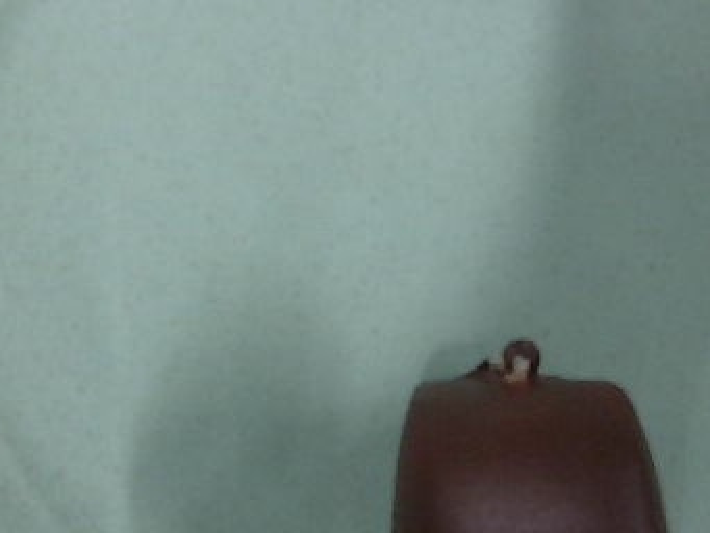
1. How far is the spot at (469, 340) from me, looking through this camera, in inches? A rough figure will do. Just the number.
6
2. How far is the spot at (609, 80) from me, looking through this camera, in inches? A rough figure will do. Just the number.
6
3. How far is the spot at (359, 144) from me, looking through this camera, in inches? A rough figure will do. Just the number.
6
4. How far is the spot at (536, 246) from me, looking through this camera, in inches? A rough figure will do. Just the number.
6
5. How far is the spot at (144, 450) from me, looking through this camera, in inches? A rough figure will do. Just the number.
6
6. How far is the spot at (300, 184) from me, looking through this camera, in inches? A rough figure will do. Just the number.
6
